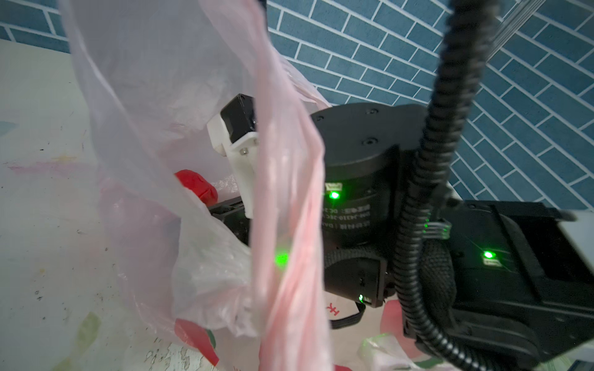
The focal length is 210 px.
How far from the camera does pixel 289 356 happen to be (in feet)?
0.209

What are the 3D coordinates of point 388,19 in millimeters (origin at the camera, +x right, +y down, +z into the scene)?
(246, -421, 515)

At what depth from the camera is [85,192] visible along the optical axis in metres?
0.273

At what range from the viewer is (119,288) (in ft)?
0.763

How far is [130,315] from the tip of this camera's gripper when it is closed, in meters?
0.223

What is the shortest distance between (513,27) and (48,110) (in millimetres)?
1092

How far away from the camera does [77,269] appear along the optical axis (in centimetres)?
22.8

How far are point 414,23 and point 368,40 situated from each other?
0.124 m

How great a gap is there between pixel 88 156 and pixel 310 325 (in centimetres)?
39.1

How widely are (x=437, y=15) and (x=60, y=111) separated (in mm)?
833

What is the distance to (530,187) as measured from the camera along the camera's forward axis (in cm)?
56.6

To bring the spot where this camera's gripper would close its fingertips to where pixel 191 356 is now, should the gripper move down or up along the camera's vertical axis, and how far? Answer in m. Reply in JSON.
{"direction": "down", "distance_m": 0.103}

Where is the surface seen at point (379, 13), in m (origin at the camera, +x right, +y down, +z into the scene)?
(0.215, -0.423, 0.499)

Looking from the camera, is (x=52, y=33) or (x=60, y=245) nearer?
(x=60, y=245)

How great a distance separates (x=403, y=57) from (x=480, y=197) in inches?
18.62

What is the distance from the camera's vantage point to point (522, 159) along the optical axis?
578mm

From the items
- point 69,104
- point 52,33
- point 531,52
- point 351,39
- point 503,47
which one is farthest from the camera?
point 503,47

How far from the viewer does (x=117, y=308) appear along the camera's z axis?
0.223m

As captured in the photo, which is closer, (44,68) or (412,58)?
(44,68)

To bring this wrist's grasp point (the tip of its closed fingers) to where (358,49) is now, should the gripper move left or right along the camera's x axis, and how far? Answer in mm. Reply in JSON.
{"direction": "right", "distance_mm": 183}

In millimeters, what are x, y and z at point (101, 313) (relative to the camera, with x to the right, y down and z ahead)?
(-196, 108, 217)

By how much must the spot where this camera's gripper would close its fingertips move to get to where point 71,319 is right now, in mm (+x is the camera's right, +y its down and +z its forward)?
(-216, 57, 112)

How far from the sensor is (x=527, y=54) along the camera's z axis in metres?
0.577

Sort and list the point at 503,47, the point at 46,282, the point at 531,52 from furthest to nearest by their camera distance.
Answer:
the point at 503,47 → the point at 531,52 → the point at 46,282

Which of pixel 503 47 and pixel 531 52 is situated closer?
pixel 531 52

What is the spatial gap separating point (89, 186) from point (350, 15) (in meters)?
0.601

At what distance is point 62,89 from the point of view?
13.56 inches
